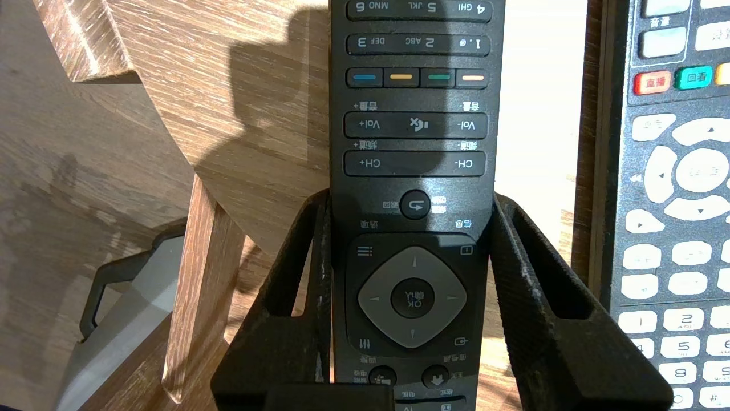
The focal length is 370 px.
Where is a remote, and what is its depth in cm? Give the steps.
Pixel: (417, 49)
Endpoints: (331, 204), (491, 205)
Span in the image = √((491 - 331)² + (205 - 204)²) = 160 px
Physical span ≈ 4.2 cm
Depth = focal length · physical span / span in the image = 370 · 4.2 / 160 = 9.7 cm
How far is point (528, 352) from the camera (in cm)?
7.5
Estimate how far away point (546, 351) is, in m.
0.068
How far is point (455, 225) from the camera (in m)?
0.096
